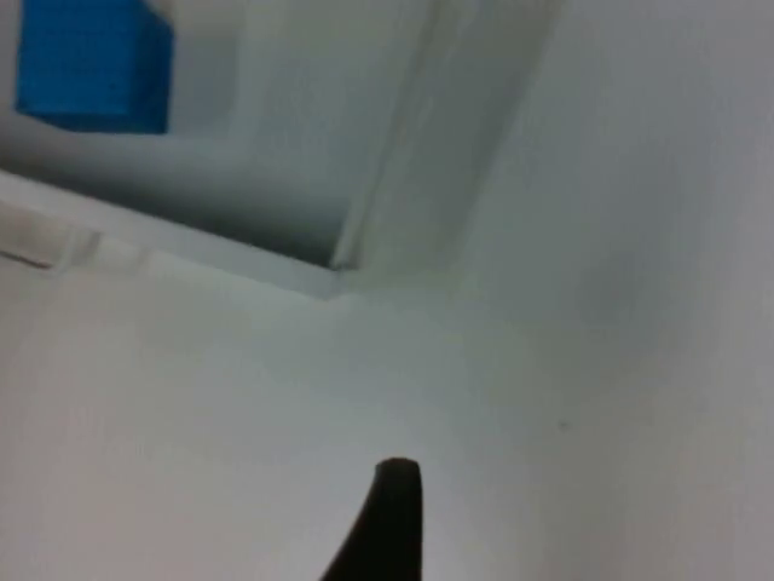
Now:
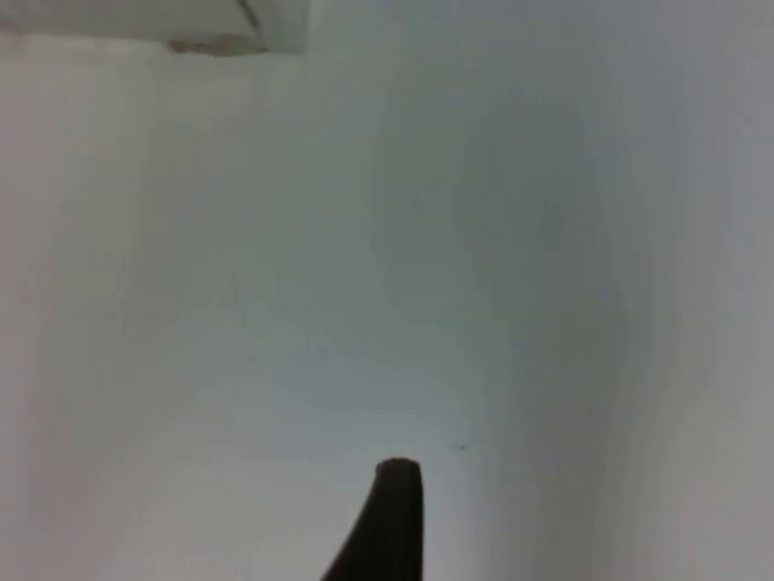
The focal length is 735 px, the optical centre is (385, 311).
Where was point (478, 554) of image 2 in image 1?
[557, 531]
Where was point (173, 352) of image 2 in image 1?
[274, 285]
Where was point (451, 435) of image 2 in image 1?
[547, 410]
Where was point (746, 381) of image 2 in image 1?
out of view
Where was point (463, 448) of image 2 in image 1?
[557, 425]
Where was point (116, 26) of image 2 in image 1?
out of view
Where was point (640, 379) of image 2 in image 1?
[744, 383]
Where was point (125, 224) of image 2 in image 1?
[240, 145]
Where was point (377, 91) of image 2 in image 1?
[523, 48]
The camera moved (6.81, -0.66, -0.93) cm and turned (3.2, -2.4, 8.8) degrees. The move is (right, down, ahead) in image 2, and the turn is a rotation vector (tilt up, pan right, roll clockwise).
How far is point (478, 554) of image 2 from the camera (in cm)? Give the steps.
Same point in image 1: (557, 531)
Lens distortion: small
With the camera's turn undone = (557, 531) rotated by (-3.2, 2.4, -8.8) degrees = (629, 547)
Parallax in x = 629 − 478 = 151 px
Pixels from centre = 629 − 385 = 244 px
Depth = (focal length × move right − pixels from centre × move ahead) ÷ parallax = (735 × 6.81 − 244 × (-0.93)) ÷ 151 = (5005.35 − (-226.92)) ÷ 151 = 5232.27 ÷ 151 = 34.7 cm
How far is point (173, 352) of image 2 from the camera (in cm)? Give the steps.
Same point in image 1: (274, 285)
Lens distortion: small
With the camera's turn undone = (274, 285) rotated by (-3.2, 2.4, -8.8) degrees = (306, 341)
Parallax in x = 306 − 173 = 133 px
Pixels from centre = 306 − 385 = -79 px
Depth = (focal length × move right − pixels from centre × move ahead) ÷ parallax = (735 × 6.81 − (-79) × (-0.93)) ÷ 133 = (5005.35 − 73.47) ÷ 133 = 4931.88 ÷ 133 = 37.1 cm
